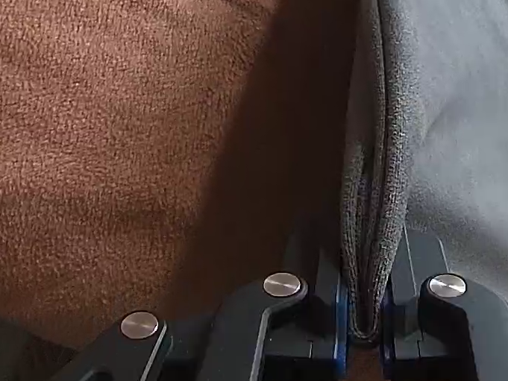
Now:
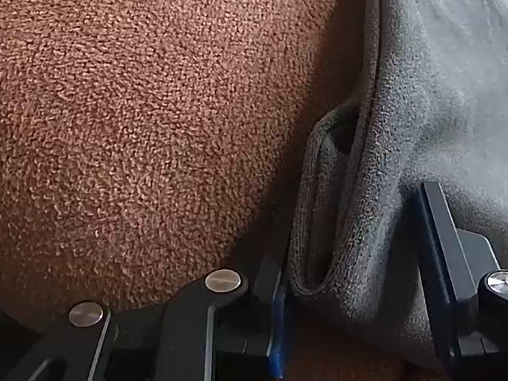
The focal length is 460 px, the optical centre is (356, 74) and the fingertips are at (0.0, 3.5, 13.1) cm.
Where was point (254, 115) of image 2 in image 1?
[191, 169]
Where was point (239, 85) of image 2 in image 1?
[177, 148]
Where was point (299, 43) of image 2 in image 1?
[232, 90]
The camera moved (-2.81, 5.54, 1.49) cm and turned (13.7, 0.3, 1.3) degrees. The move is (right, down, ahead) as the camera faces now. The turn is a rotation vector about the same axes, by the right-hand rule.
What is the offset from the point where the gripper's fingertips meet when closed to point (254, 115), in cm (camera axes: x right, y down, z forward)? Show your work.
Match in image 1: (191, 169)
Lens distortion: noticeable, but triangulation still works here
Without the rotation = (191, 169) rotated by (-13.7, -0.3, -1.3) degrees = (178, 297)
Disparity in y = 297 - 115 = 182 px
Pixels from centre = 297 - 74 = 223 px
Depth = (focal length * move down - pixels from centre * move ahead) / disparity = (460 * 5.54 - 223 * 1.49) / 182 = (2548.4 - 332.27) / 182 = 2216.13 / 182 = 12.2 cm
Right of the camera = (x - centre x) * depth / focal length = (254 - 356) * 12.2 / 460 = -2.7 cm
Down from the camera = (y - centre y) * depth / focal length = (115 - 74) * 12.2 / 460 = 1.1 cm
From the fingertips = (right, down, depth) - fingertips = (-2.7, 1.1, 12.2) - (0.0, 3.5, 13.1) = (-2.7, -2.4, -0.9) cm
Between the fingers? no
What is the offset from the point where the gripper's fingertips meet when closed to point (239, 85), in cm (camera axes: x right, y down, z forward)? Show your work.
Match in image 1: (177, 148)
Lens distortion: noticeable, but triangulation still works here
Without the rotation = (177, 148) rotated by (-13.7, -0.3, -1.3) degrees = (164, 273)
Disparity in y = 273 - 85 = 188 px
Pixels from centre = 273 - 74 = 199 px
Depth = (focal length * move down - pixels from centre * move ahead) / disparity = (460 * 5.54 - 199 * 1.49) / 188 = (2548.4 - 296.51) / 188 = 2251.89 / 188 = 12.0 cm
Right of the camera = (x - centre x) * depth / focal length = (239 - 356) * 12.0 / 460 = -3.1 cm
Down from the camera = (y - centre y) * depth / focal length = (85 - 74) * 12.0 / 460 = 0.3 cm
From the fingertips = (right, down, depth) - fingertips = (-3.1, 0.3, 12.0) - (0.0, 3.5, 13.1) = (-3.1, -3.2, -1.1) cm
Between the fingers? no
